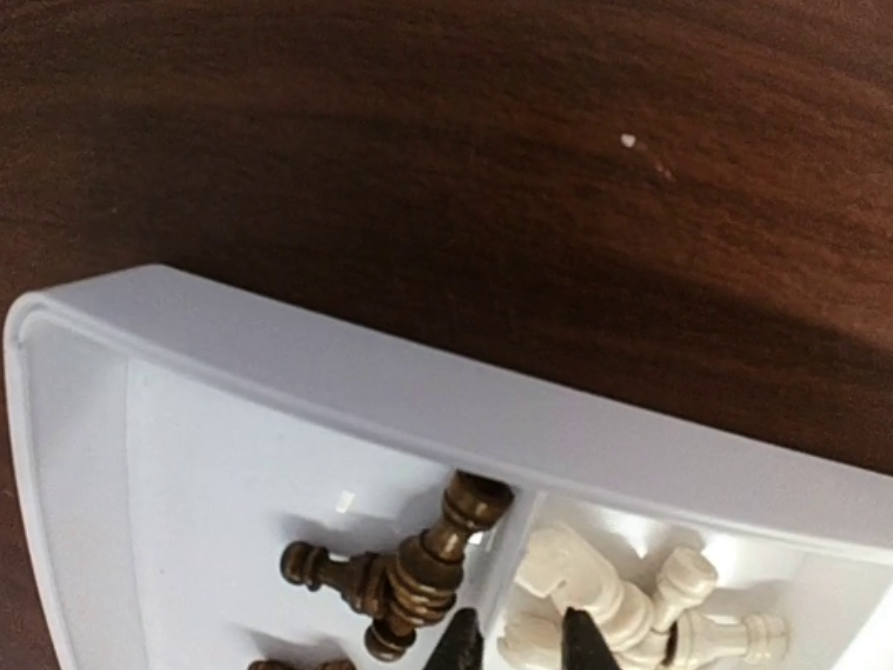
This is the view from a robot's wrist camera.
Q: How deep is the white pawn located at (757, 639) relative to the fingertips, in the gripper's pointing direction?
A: About 0.8 inches, forward only.
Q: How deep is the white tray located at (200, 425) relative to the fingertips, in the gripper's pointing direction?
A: About 1.5 inches, forward only.
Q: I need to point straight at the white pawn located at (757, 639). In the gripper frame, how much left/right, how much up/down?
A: Shift 2.5 inches to the right and 1.5 inches down.
